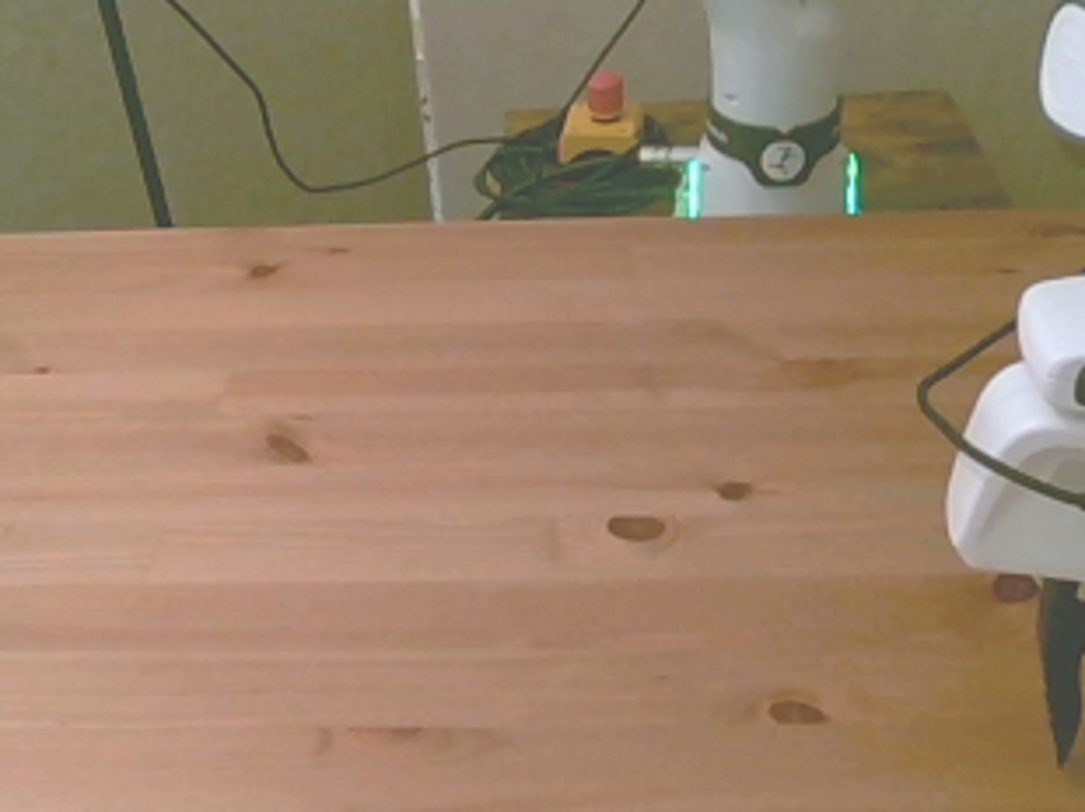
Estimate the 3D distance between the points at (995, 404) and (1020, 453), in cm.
2.0
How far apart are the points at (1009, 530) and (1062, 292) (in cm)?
9.1
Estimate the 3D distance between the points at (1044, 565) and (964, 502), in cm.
4.7
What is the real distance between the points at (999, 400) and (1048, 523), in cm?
5.2
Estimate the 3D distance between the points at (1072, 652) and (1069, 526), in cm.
6.4
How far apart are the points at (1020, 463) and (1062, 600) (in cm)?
7.0
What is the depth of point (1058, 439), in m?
0.495
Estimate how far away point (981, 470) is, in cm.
50.2
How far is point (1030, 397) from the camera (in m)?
0.489
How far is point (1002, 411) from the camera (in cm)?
49.4
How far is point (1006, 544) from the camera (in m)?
0.517
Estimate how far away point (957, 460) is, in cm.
52.7
